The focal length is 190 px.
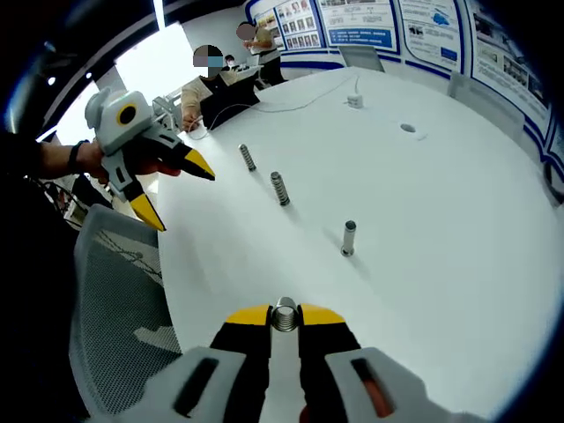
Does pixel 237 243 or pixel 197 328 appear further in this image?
pixel 237 243

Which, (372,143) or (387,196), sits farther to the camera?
(372,143)

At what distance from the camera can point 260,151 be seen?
0.39m

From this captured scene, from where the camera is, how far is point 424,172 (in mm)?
254

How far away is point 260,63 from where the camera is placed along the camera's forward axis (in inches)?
66.97

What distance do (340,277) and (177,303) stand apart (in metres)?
0.23

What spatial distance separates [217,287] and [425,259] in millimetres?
273

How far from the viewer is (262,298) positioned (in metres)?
0.20

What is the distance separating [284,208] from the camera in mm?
277

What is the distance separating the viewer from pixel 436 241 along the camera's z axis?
18.6 cm

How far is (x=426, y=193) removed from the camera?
0.23 metres

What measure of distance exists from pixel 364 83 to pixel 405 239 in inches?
28.10

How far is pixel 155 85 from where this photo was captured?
2.38 meters

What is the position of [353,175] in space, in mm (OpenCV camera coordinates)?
(111, -69, 284)

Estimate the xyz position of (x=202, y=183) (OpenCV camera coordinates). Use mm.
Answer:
(-182, -75, 372)

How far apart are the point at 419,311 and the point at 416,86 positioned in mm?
916

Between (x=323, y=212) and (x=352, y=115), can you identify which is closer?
(x=323, y=212)

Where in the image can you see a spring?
(284, 314)
